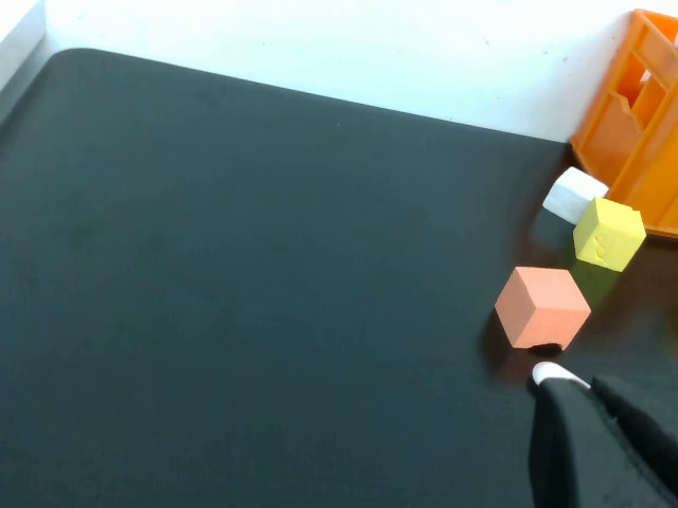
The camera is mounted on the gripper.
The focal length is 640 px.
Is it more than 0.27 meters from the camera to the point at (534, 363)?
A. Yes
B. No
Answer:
A. Yes
